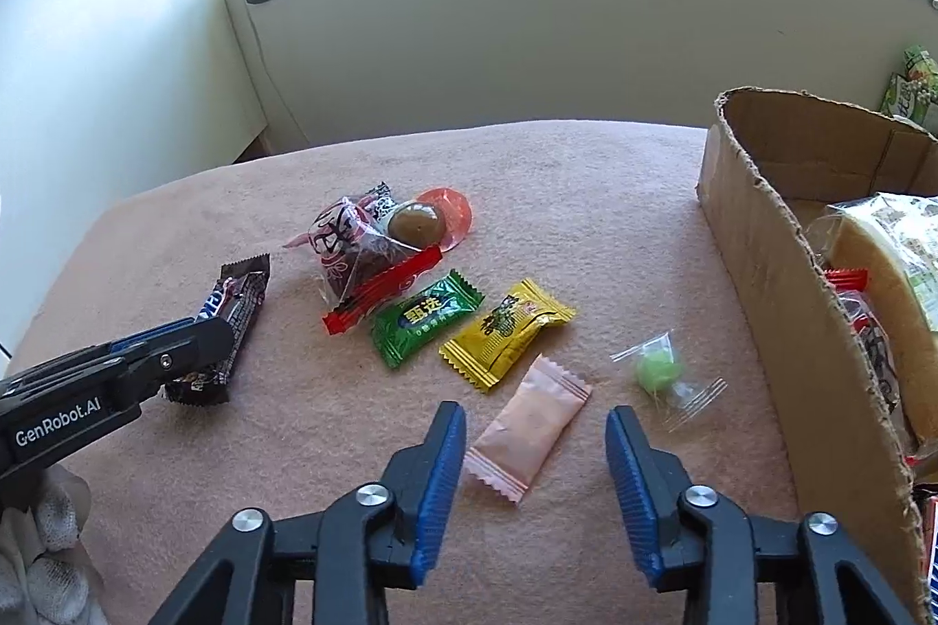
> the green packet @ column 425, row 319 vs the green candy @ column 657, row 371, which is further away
Probably the green packet.
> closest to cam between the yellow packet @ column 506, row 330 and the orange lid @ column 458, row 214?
Should be the yellow packet.
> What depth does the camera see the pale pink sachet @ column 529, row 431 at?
It's 13.4 cm away.
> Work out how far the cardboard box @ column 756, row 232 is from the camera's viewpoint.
Around 12.6 cm.
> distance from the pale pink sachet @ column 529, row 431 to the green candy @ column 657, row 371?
That's roughly 4.6 cm.
